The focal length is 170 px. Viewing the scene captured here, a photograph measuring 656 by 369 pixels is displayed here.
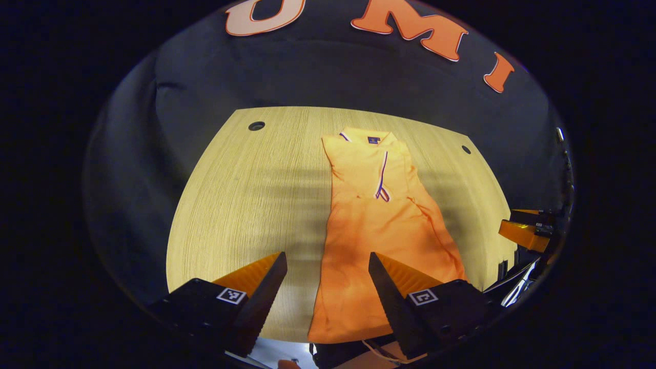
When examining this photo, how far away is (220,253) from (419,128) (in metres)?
0.79

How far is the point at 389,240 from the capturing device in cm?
28.8

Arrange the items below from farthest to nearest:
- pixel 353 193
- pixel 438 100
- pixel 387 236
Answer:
pixel 438 100, pixel 353 193, pixel 387 236

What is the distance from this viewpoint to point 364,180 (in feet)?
1.21

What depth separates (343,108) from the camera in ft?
1.90

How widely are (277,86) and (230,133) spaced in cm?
25.0

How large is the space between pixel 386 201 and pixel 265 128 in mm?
442

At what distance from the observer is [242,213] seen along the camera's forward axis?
0.30 m

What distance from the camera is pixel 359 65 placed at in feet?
1.23

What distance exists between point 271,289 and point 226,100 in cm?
69.5

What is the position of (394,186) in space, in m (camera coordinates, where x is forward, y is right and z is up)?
(0.363, 0.156, 0.004)

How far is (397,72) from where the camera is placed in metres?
0.37

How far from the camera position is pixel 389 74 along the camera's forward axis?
389 millimetres

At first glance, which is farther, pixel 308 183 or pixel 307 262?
pixel 308 183

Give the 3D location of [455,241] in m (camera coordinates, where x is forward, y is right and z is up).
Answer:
(0.290, 0.312, -0.147)

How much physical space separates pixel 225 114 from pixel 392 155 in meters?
0.65

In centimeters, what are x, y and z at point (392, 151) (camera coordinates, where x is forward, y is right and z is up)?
(43.2, 18.5, 11.7)

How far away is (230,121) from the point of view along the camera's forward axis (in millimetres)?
506

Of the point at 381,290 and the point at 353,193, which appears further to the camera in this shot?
the point at 353,193

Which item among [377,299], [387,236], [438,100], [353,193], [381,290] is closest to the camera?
[381,290]

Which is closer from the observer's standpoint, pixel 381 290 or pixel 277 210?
pixel 381 290

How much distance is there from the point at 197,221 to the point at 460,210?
66.7 cm

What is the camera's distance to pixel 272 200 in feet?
1.08
